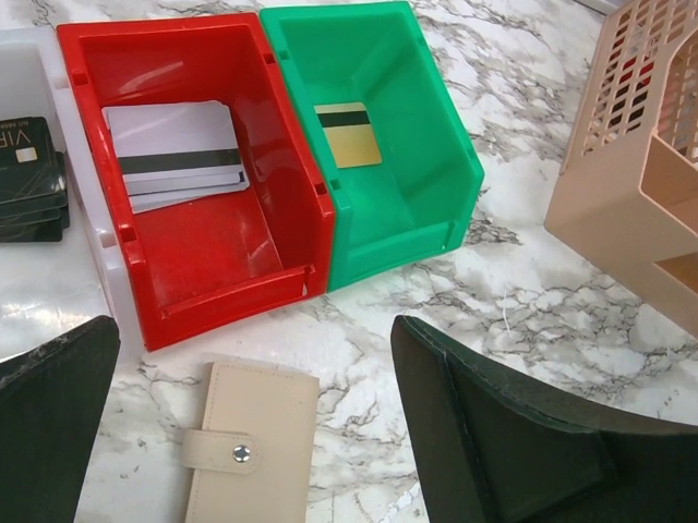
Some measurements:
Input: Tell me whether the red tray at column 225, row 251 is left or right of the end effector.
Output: Looks like left.
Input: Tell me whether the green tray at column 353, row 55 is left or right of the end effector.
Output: Looks like right.
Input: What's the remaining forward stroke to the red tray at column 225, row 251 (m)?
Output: 0.139 meters.
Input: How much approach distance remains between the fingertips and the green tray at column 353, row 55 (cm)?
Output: It's 27.4 centimeters.
